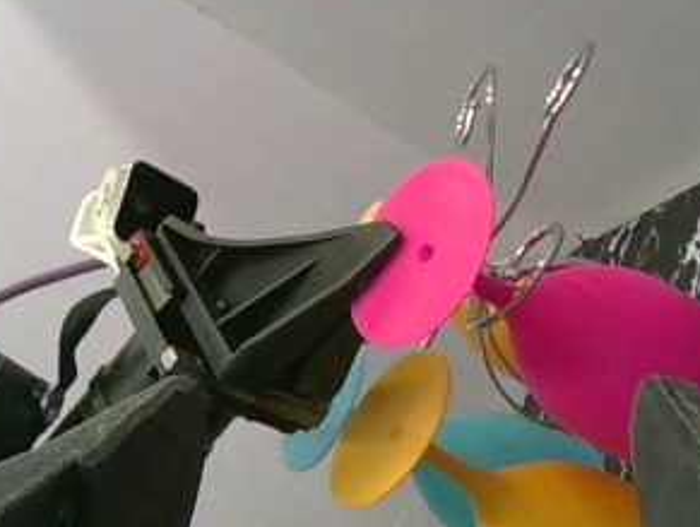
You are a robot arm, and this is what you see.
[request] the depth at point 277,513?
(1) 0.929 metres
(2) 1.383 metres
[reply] (1) 0.929 metres
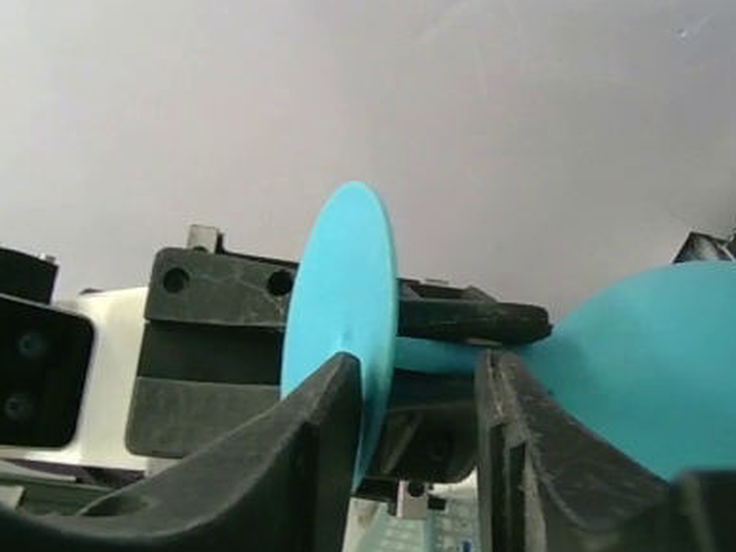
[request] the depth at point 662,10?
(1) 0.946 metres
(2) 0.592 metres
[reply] (2) 0.592 metres
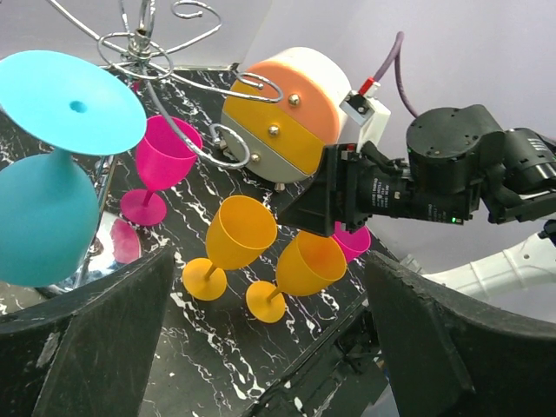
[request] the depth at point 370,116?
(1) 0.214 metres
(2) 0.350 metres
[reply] (2) 0.350 metres
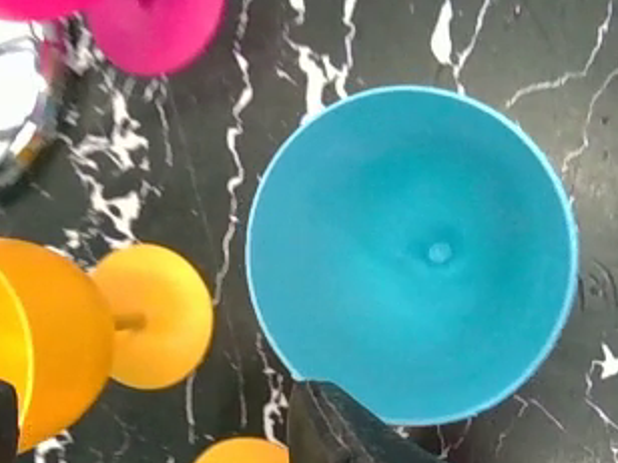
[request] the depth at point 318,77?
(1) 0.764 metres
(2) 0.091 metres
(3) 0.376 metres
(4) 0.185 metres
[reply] (3) 0.376 metres
